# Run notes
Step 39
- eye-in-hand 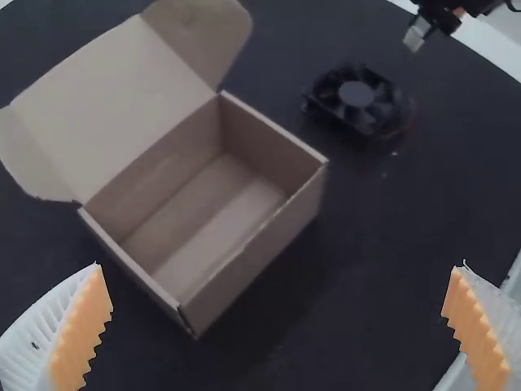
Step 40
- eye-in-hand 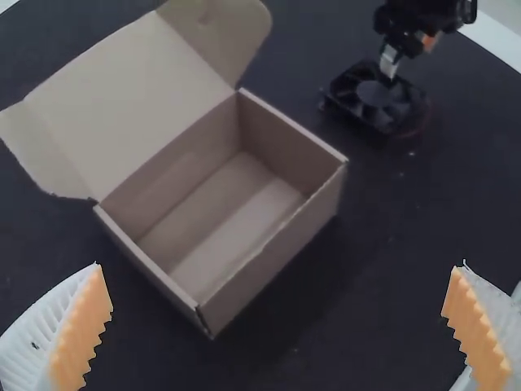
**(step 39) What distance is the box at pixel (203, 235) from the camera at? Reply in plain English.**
From the lens, the box at pixel (203, 235) is about 0.430m away.

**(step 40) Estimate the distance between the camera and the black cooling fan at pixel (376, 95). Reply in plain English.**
Looking through the camera, the black cooling fan at pixel (376, 95) is about 0.490m away.

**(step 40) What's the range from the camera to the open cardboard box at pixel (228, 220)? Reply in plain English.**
The distance from the camera to the open cardboard box at pixel (228, 220) is 0.436m.

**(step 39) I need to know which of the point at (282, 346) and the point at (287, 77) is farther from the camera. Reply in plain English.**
Depth comparison of the point at (282, 346) and the point at (287, 77): the farther is the point at (287, 77).

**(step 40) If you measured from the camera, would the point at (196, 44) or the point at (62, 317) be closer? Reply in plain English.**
When the point at (196, 44) and the point at (62, 317) are compared by distance to the camera, the closer is the point at (62, 317).

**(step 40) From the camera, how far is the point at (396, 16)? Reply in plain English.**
The z-distance from the camera to the point at (396, 16) is 0.389m.

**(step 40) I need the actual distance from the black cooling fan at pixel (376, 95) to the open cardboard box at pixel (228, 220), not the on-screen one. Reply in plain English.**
A straight line from the black cooling fan at pixel (376, 95) to the open cardboard box at pixel (228, 220) would be 0.218m long.

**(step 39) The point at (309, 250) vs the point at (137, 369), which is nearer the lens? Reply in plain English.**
Comparing the point at (309, 250) and the point at (137, 369), the smaller distance from the camera belongs to the point at (137, 369).

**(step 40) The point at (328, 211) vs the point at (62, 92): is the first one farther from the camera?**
Yes

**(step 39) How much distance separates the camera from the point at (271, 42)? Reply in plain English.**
The camera sees the point at (271, 42) at a depth of 0.588m.

